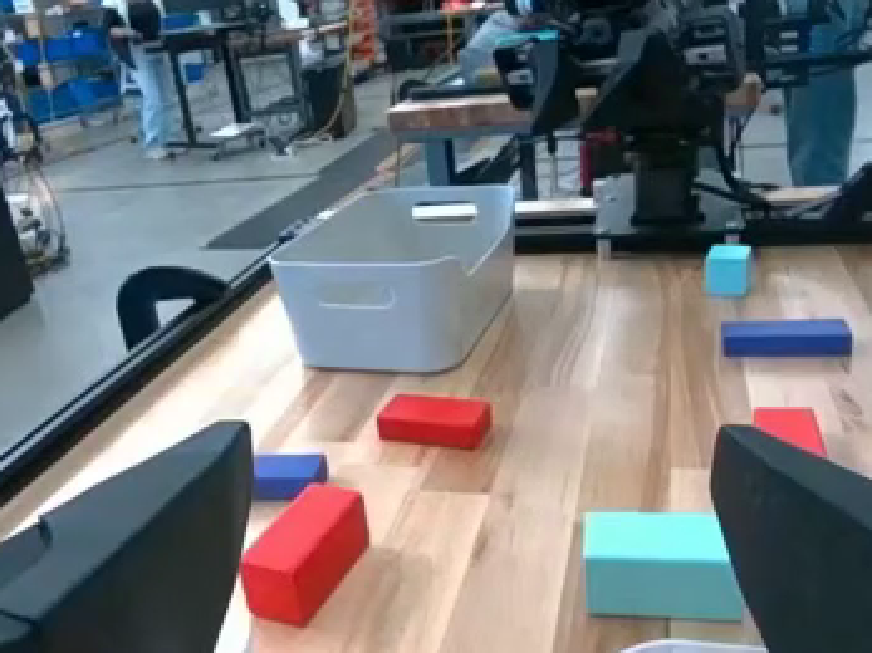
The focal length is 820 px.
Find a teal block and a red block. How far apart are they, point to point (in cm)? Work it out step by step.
Teal block: at (657, 566), depth ≈ 31.7 cm
Red block: at (300, 558), depth ≈ 34.3 cm
Difference across the image ≈ 14.3 cm
Depth difference = 34.3 - 31.7 = 2.6 cm
Straight-line distance = sqrt(difference across the image^2 + depth difference^2) = sqrt(14.3^2 + 2.6^2) = 14.5 cm
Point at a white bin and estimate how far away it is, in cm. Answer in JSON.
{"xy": [395, 277], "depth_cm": 52.5}
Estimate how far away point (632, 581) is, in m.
0.322
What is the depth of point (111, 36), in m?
4.765
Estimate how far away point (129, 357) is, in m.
0.606
